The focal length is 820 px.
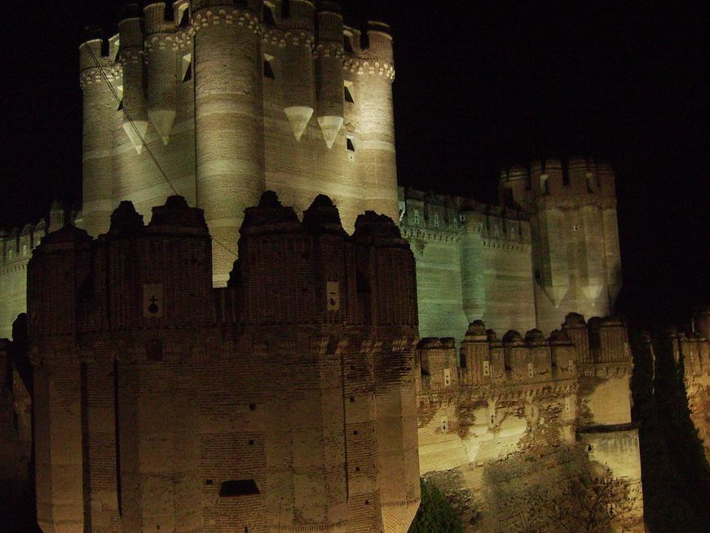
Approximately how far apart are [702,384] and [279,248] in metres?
22.5

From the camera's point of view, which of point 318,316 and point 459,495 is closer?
point 318,316

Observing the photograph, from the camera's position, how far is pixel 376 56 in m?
22.6

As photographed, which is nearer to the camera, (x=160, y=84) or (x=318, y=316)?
(x=318, y=316)

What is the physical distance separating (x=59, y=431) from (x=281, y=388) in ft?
11.7

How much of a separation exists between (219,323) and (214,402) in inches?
44.1

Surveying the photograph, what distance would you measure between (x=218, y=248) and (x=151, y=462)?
7860 millimetres

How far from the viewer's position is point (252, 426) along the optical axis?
11.7 metres

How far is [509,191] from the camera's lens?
133ft

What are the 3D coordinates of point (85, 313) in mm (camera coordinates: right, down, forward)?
(-3965, 689, 12038)

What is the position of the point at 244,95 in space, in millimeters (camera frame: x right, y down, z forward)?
(-2566, -3983, 19121)

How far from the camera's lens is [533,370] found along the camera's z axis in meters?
22.2

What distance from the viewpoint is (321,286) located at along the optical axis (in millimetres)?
11895

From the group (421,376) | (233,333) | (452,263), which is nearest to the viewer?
(233,333)

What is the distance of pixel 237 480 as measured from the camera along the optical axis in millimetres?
11643

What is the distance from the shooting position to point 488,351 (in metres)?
20.8

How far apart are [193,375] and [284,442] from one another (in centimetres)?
161

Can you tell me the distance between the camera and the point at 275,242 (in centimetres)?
1178

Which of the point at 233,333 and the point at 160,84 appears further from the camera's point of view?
the point at 160,84

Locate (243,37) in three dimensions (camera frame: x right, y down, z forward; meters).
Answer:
(-2.63, -5.38, 19.26)

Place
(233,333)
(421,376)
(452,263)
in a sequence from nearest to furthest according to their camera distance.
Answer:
(233,333) → (421,376) → (452,263)

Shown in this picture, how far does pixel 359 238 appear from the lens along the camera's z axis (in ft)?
42.5

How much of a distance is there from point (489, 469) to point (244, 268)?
11.4 metres
